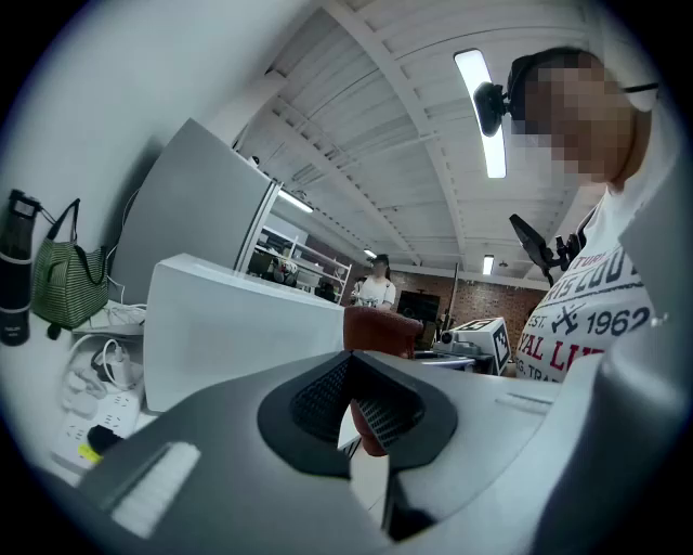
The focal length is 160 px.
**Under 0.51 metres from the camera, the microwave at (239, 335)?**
Yes

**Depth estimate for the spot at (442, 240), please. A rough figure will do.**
3.5 metres

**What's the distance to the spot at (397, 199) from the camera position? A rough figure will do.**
2.8 metres

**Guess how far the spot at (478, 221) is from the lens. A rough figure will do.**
2.4 metres

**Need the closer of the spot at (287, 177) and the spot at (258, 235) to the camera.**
The spot at (258, 235)

